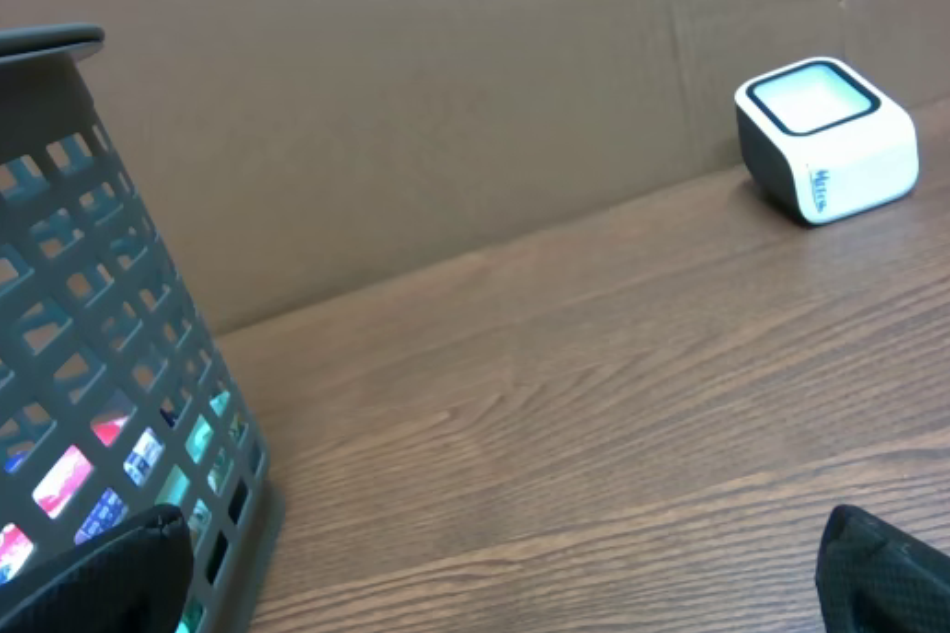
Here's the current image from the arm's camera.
Quick one: lateral offset from the jaws to the grey basket at pixel (80, 420)? left 163 millimeters
I need the approach-axis distance from the fingertips to the grey basket at pixel (80, 420). about 123 millimeters
